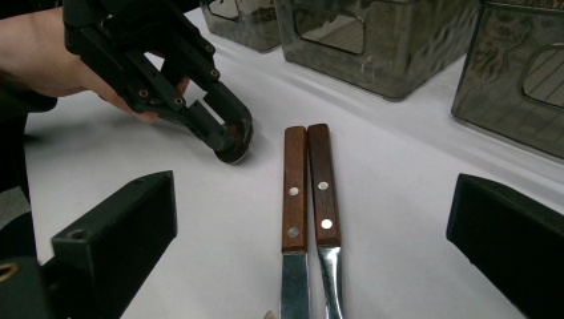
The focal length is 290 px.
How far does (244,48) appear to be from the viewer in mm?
368

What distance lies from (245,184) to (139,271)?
127 mm

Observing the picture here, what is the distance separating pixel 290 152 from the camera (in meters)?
0.20

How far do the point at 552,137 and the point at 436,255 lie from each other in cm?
9.9

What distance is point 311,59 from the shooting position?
28.0 cm

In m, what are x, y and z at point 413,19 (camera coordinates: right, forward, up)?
(0.086, 0.188, 0.092)

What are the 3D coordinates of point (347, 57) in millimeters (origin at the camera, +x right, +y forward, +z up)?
(55, 242, 85)

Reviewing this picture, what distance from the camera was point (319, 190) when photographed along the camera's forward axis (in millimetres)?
170

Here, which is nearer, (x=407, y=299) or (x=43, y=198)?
(x=407, y=299)

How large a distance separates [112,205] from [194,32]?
0.610 feet

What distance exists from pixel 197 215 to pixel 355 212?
3.91 inches

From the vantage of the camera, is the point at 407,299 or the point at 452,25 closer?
the point at 407,299

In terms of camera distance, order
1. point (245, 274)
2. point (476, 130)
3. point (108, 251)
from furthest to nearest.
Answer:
1. point (476, 130)
2. point (245, 274)
3. point (108, 251)

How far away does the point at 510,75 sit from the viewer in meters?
0.16

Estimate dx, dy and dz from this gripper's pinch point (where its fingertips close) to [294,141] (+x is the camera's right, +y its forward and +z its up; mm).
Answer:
(0, 89, 19)

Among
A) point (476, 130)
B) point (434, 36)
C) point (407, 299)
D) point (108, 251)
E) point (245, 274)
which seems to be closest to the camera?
point (108, 251)

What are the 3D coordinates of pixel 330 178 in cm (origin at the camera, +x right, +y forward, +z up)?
(2.9, 17.5, -1.2)

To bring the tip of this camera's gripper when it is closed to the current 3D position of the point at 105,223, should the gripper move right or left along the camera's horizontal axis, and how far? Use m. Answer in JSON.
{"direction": "left", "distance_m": 0.047}

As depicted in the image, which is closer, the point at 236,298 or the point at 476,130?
the point at 236,298

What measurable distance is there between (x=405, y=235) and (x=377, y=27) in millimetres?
144

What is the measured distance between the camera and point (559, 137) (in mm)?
159

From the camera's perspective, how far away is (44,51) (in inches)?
7.92

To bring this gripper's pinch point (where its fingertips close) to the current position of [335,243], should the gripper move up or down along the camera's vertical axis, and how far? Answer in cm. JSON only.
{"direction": "down", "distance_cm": 3.7}

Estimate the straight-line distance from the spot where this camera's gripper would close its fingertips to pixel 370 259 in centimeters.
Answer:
6.5

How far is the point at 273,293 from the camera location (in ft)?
0.47

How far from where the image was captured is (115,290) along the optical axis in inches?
2.49

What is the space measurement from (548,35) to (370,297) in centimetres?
15.2
